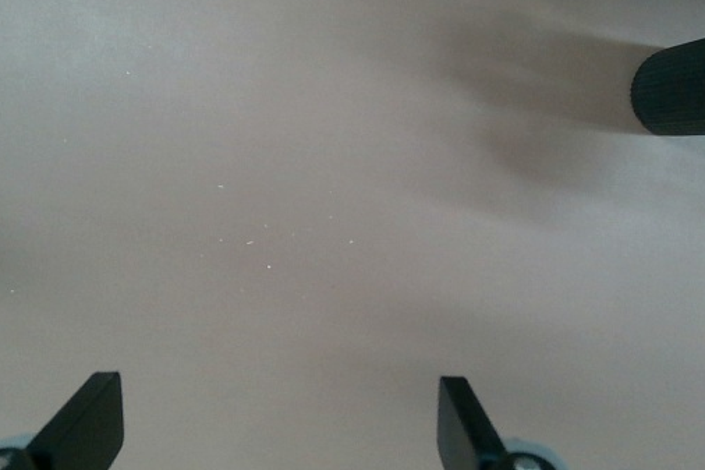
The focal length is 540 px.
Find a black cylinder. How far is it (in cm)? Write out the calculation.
Pixel: (700, 87)
Edges: (697, 42), (697, 134)
Size in the image = 134 − 42 = 92 px
Physical size ≈ 8.6 cm
Depth = focal length × physical size / size in the image = 540 × 8.6 / 92 = 50.5 cm
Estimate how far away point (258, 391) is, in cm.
59.5
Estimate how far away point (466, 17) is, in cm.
57.1
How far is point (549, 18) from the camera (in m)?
0.58
